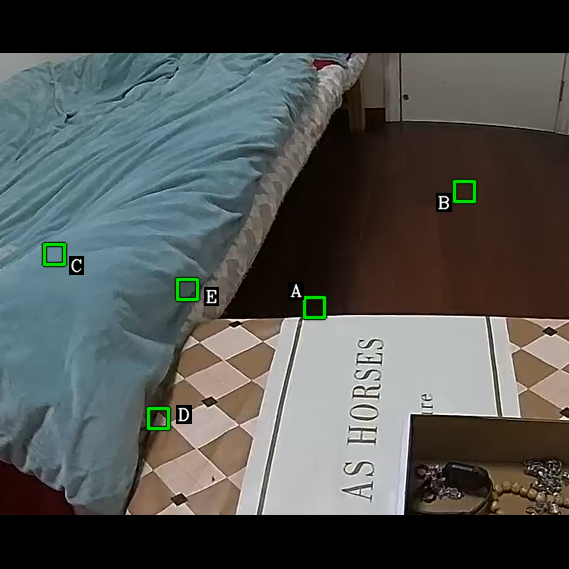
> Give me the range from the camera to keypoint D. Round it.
Around 50 cm.
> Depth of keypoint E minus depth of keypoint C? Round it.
Around 9 cm.
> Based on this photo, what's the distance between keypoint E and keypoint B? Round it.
Around 136 cm.
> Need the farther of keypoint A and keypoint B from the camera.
Keypoint B.
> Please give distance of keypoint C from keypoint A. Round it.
Around 85 cm.
